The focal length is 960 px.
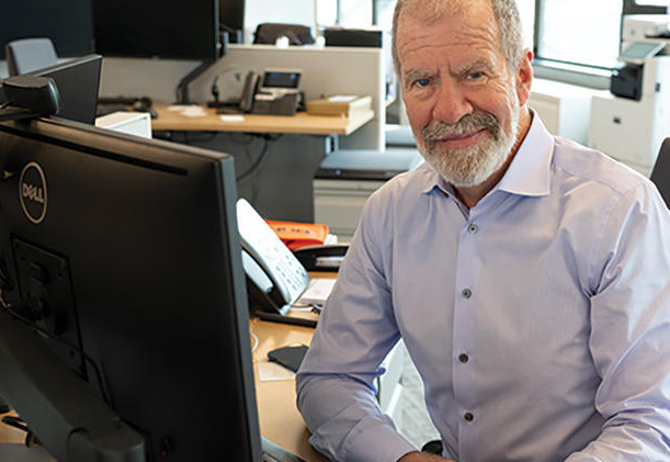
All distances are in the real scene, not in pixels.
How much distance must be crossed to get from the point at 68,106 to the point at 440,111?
58cm

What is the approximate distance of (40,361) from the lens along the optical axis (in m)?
0.85

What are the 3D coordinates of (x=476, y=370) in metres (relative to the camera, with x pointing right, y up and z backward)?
(0.21, -0.21, -1.41)

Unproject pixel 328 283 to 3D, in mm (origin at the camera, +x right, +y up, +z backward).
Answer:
(-14, -119, -2152)

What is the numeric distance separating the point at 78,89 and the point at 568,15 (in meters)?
6.12

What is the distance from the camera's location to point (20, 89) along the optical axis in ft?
2.90

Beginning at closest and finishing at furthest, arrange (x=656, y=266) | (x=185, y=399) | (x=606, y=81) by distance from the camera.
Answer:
1. (x=185, y=399)
2. (x=656, y=266)
3. (x=606, y=81)

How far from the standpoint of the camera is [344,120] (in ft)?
14.3

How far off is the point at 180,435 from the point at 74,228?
200 mm

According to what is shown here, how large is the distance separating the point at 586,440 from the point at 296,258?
994 mm

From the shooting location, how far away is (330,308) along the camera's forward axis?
152 centimetres

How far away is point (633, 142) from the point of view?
508 cm

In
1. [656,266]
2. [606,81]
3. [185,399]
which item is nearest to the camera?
[185,399]

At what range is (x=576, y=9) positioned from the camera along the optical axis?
7.02 meters

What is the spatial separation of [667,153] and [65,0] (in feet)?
11.5

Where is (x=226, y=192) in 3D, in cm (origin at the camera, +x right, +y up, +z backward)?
(-8, 3, -70)

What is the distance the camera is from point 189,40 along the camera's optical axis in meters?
4.49

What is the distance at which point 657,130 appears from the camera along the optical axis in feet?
16.0

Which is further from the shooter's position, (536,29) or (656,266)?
(536,29)

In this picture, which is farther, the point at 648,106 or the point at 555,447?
the point at 648,106

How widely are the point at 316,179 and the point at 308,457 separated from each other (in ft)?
8.44

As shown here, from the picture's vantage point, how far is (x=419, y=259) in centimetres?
146

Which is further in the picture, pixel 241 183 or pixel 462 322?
pixel 241 183
